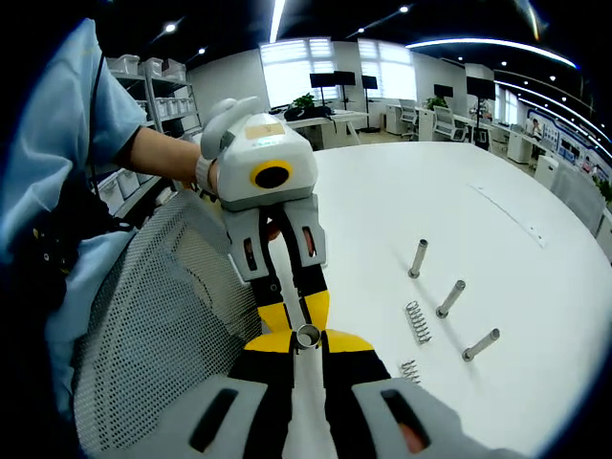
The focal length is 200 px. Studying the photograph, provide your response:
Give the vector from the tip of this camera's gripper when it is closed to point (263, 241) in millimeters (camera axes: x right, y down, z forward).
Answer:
(-43, -58, 43)

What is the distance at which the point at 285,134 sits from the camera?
0.384 feet

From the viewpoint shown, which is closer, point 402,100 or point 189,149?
point 189,149

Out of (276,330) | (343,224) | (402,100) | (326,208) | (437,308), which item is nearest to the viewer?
(276,330)

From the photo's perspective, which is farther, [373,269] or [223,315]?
[373,269]

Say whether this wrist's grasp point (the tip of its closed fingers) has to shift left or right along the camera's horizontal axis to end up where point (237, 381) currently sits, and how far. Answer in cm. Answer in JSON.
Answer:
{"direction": "left", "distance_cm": 2.9}

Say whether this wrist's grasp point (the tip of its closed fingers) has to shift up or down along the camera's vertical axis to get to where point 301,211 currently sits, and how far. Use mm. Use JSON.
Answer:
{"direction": "up", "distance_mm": 84}

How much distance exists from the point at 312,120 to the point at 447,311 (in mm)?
2124

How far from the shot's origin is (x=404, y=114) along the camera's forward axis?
331.7 cm

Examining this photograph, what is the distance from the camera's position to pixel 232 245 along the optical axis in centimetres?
15.7

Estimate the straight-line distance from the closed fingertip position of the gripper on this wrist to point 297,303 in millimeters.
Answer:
127

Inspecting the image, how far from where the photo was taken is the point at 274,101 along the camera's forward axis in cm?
356.1

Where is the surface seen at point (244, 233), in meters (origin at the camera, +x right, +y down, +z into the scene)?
(-0.054, -0.003, 0.161)

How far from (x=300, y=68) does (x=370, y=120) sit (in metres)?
2.016

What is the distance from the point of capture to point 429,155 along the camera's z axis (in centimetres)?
63.3

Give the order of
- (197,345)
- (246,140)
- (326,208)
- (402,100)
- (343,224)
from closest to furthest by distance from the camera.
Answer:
(246,140), (197,345), (343,224), (326,208), (402,100)

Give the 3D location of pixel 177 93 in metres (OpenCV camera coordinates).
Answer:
(-2.068, -2.246, 2.037)

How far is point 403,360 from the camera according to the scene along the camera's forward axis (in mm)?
170

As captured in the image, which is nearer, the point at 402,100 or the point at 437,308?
the point at 437,308

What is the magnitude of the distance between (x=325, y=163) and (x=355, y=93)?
436.9 centimetres

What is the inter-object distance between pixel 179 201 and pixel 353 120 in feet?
7.288

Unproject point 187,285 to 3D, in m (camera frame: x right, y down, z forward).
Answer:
(-0.155, 0.062, 0.219)

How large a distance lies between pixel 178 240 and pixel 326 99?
182.37 inches

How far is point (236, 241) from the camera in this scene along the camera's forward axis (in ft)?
0.518

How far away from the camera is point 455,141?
249.9 centimetres

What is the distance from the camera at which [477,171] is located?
19.84 inches

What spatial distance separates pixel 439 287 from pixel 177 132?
3.134m
